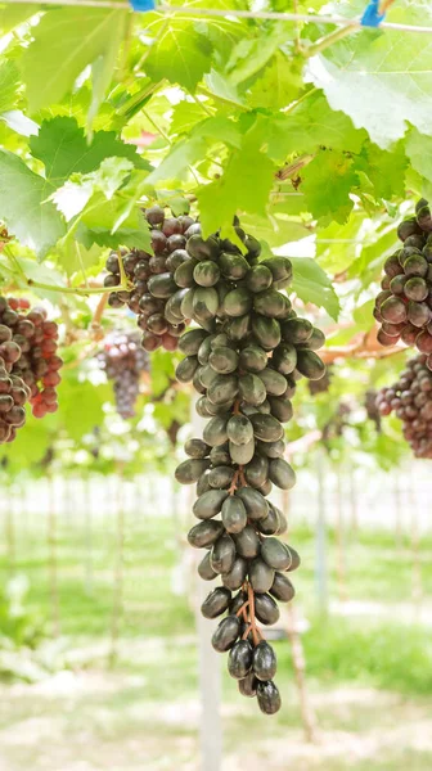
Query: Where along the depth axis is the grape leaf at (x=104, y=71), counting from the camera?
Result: 806 millimeters
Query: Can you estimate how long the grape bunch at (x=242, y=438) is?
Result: 355 millimeters
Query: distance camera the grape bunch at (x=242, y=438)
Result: 877 millimeters
